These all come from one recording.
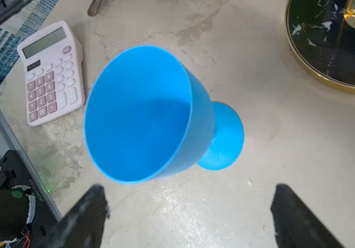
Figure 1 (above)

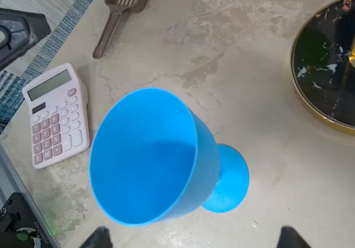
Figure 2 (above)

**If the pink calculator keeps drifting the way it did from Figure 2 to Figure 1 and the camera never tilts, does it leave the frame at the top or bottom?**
top

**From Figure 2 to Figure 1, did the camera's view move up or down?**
down

